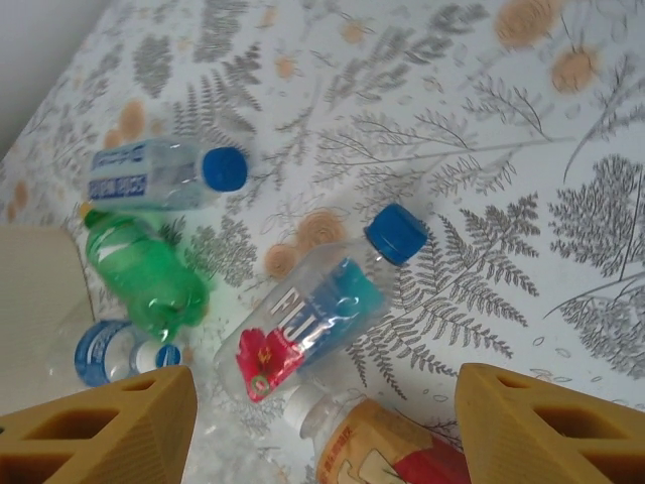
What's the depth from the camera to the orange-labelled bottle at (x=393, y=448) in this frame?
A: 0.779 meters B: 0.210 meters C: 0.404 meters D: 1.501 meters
B: 0.210 meters
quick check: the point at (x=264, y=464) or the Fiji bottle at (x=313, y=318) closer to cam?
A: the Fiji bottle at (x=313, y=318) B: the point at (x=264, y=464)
A: the Fiji bottle at (x=313, y=318)
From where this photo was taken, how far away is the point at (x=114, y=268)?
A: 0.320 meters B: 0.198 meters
A: 0.320 meters
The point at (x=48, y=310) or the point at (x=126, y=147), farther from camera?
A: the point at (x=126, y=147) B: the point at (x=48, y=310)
B: the point at (x=48, y=310)
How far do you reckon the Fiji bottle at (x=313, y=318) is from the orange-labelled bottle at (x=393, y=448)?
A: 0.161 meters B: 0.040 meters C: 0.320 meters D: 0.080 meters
D: 0.080 meters
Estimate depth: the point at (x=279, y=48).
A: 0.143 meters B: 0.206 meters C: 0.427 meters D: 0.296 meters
D: 0.296 meters
